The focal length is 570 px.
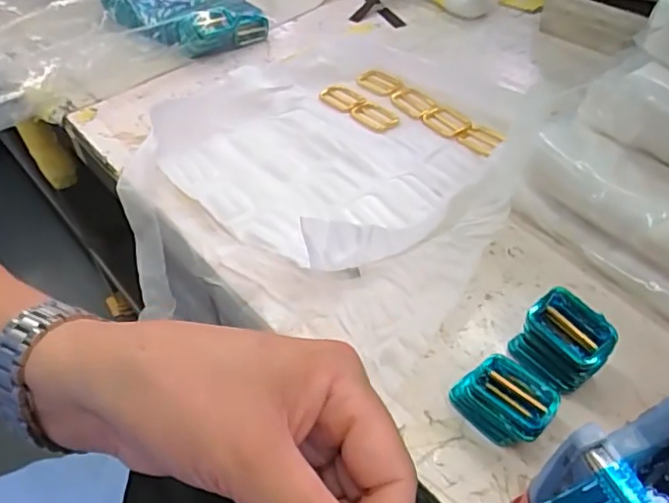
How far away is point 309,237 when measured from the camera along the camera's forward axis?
37.9 centimetres

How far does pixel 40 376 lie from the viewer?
0.746ft

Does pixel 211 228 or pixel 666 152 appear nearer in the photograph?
pixel 666 152

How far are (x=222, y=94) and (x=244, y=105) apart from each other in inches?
0.95

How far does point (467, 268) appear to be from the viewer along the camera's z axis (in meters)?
0.378

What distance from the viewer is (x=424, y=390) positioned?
34.5 centimetres

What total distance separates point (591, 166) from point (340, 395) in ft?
0.797

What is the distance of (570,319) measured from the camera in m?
0.322

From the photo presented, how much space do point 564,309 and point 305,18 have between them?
1.744 ft

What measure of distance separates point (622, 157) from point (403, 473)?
0.273 metres

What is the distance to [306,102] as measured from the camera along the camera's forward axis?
0.562 meters

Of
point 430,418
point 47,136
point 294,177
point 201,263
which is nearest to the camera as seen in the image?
point 430,418

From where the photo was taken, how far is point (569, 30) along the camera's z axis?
0.631 meters

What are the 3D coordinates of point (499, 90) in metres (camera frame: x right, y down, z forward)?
(0.157, -0.154, 0.540)

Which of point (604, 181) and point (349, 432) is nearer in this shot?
point (349, 432)

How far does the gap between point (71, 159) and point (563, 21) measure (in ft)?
2.838

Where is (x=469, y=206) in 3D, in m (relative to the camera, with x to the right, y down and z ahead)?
(0.097, -0.033, 0.409)

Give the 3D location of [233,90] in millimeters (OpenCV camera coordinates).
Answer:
(-98, -156, 550)

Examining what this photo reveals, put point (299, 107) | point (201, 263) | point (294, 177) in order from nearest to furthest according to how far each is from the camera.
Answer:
point (201, 263)
point (294, 177)
point (299, 107)

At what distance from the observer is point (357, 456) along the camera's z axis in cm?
22.3

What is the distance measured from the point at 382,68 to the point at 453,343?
0.325 meters

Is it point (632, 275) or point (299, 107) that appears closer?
point (632, 275)

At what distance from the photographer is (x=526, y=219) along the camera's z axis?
1.407 ft
